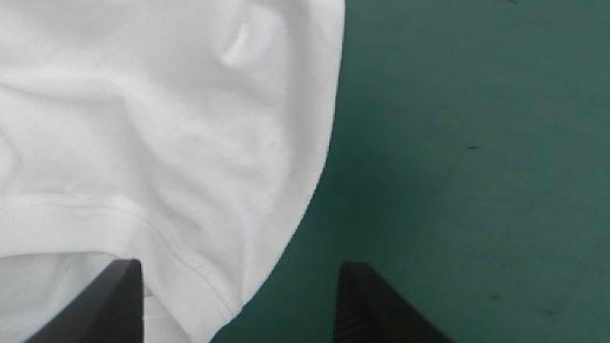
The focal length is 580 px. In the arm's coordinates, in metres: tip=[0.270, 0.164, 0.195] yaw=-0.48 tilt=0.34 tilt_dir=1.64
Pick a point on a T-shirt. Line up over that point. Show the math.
T-shirt: at (99, 74)
Going straight down, the gripper lands at: (284, 212)
Offset right in the picture ≈ -0.076 m
Offset up in the picture ≈ 0.053 m
Picture right, in the arm's axes = (cos(yaw), sin(yaw)) = (cos(-0.48), sin(-0.48)) = (0.887, -0.462)
Picture up, in the arm's axes = (-sin(yaw), cos(yaw)) = (0.462, 0.887)
Move = offset right × picture right + offset up × picture up = -0.076 × (0.887, -0.462) + 0.053 × (0.462, 0.887) = (-0.043, 0.082) m
New position = tip + move = (0.270, 0.164) + (-0.043, 0.082) = (0.227, 0.246) m
Distance to move = √((-0.043)² + 0.082²) = 0.093 m
Lined up to begin with (within 0.02 m)? 0.093 ≥ 0.02, so no
